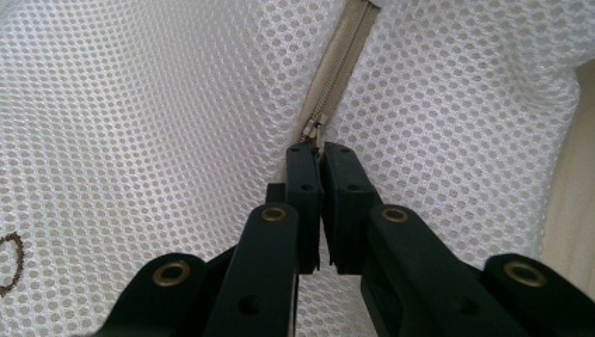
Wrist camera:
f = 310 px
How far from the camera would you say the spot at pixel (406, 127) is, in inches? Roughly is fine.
about 4 inches
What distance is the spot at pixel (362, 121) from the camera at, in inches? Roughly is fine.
about 4 inches
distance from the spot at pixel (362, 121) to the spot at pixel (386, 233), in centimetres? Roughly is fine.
about 6 centimetres
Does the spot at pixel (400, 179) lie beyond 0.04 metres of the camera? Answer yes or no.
yes
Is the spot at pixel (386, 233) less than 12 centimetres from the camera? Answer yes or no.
yes
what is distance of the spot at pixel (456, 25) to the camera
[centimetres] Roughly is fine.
about 11 centimetres
